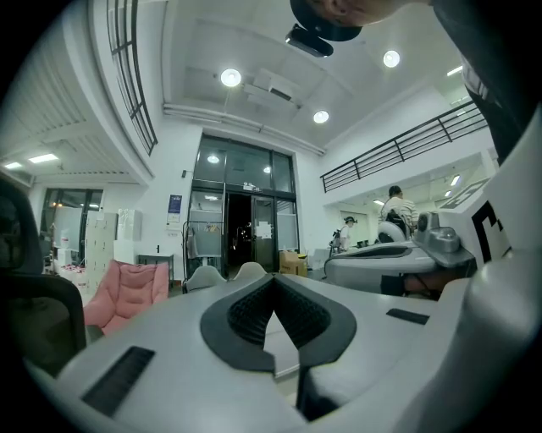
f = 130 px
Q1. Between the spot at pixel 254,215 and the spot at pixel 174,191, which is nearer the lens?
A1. spot at pixel 174,191

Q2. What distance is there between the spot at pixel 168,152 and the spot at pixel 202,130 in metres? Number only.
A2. 1.45

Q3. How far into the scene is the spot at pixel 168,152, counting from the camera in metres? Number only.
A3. 2.88

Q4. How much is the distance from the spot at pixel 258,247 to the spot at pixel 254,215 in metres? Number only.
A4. 1.07

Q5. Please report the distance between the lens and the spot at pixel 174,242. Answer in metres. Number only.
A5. 2.67

